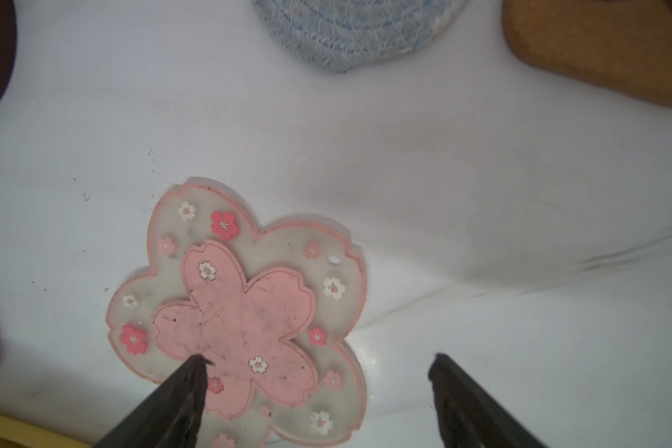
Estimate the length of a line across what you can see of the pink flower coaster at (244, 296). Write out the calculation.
Physical size ≈ 14.9 cm
Edges: (115, 294), (363, 377)
Size in pixels = √((363 - 115)² + (377 - 294)²) = 262 px
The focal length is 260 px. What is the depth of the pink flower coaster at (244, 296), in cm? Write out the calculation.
Distance from the camera = focal length · physical size / size in pixels = 260 · 14.9 / 262 = 14.8 cm
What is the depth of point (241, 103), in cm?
12.4
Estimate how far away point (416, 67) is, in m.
0.108
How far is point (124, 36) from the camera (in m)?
0.127
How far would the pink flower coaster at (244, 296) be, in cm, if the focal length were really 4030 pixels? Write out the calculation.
Distance from the camera = focal length · physical size / size in pixels = 4030 · 14.9 / 262 = 229.2 cm
